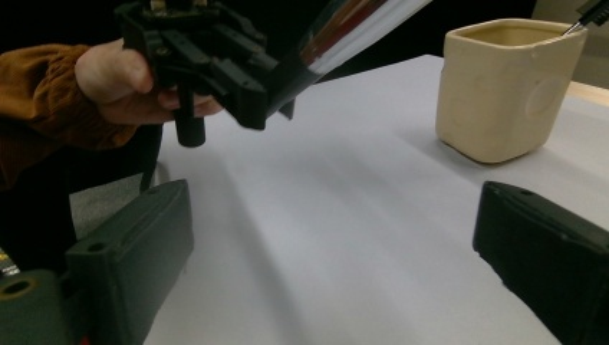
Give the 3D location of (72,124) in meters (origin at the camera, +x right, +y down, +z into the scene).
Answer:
(-0.189, -0.039, 0.253)

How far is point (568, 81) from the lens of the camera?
25.4cm

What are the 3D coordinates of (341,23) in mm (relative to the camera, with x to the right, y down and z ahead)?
(12, -47, 99)

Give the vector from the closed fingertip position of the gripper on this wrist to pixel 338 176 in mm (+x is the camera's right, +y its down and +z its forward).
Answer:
(25, -2, 196)

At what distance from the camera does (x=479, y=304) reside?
0.185m

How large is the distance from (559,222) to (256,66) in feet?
0.507

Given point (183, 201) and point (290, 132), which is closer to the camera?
point (183, 201)

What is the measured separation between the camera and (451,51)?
275 mm

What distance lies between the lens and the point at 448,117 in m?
0.304

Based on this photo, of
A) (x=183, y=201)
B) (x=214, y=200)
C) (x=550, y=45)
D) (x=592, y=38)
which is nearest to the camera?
(x=183, y=201)

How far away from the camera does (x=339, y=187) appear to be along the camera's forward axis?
0.961 ft

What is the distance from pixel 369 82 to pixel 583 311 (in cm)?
47.9

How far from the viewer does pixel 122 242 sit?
0.194ft

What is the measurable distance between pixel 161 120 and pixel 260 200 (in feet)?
0.368

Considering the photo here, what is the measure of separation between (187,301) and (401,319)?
14.0 centimetres

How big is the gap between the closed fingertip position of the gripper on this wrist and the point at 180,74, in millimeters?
109

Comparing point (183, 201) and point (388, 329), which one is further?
point (388, 329)

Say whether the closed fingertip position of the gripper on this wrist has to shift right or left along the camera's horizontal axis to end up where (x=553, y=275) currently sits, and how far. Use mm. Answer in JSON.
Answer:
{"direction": "right", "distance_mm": 45}

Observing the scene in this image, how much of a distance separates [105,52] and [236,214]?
0.517ft

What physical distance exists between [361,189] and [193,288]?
0.162 m

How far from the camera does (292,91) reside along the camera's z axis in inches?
5.54

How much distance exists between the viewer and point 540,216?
0.071 meters

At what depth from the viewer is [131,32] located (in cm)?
18.6

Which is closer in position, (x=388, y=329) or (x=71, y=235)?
(x=388, y=329)

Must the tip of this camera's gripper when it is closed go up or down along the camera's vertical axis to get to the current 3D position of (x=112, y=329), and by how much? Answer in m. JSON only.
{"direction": "down", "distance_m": 0.022}

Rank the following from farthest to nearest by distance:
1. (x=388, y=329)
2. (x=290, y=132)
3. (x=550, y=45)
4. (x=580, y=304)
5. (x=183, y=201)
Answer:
(x=290, y=132)
(x=550, y=45)
(x=388, y=329)
(x=183, y=201)
(x=580, y=304)

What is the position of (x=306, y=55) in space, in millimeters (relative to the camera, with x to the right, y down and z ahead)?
(1, -45, 120)
